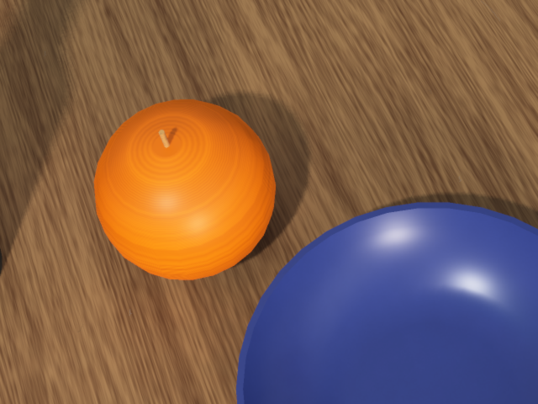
[request] How far away from the viewer does the surface at <9, 213> sit?
1: 50.1 centimetres 2: 28.0 centimetres
[reply] 1
[request] How much farther off is the surface at <280, 163> than the surface at <524, 231>?
1: 11.7 centimetres 2: 7.1 centimetres
[reply] 2
[request] i need the depth for the surface at <45, 284>
1: 47.8 centimetres 2: 26.4 centimetres
[reply] 1
[request] camera to the surface at <300, 323> longer than camera to the surface at <89, 167>?
1: Yes 2: No
[reply] 2
[request] How much distance separates the camera from the surface at <440, 72>?
1: 50.8 centimetres 2: 73.9 centimetres 3: 24.0 centimetres 4: 34.9 centimetres
[reply] 1
[request] distance from the surface at <300, 323> to the surface at <280, 163>?
1: 9.7 centimetres 2: 5.0 centimetres
[reply] 1
[request] Give the 3D distance separating the surface at <9, 213> and the surface at <440, 72>.
1: 23.8 centimetres 2: 9.6 centimetres 3: 15.1 centimetres 4: 6.1 centimetres
[reply] 1
[request] Straight-line distance, the surface at <45, 284> to the surface at <89, 167>?
1: 4.7 centimetres 2: 6.8 centimetres
[reply] 2
